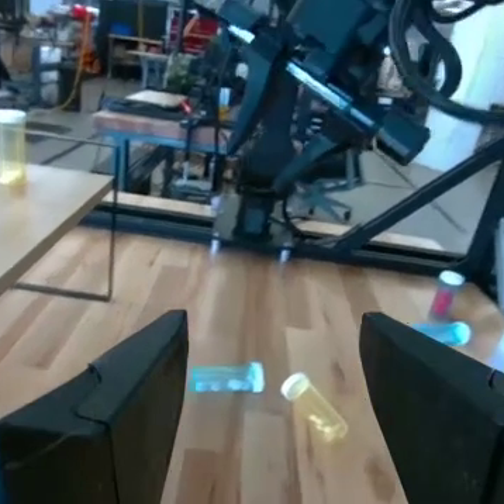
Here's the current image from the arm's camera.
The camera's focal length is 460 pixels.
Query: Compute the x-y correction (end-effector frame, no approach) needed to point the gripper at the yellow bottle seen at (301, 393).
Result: 4.5 centimetres right / 20.7 centimetres down
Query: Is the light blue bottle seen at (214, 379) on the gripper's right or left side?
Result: left
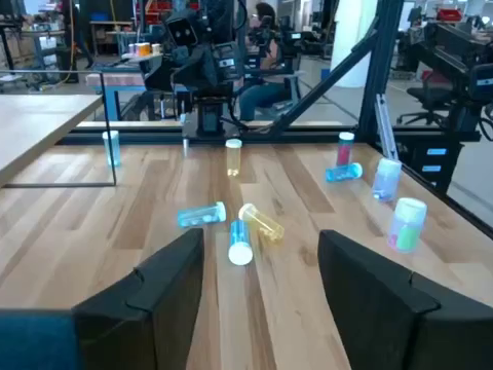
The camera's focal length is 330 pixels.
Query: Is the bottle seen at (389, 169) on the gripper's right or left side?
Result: right
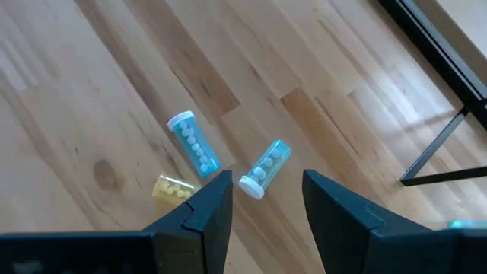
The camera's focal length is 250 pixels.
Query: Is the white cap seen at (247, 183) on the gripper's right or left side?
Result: left
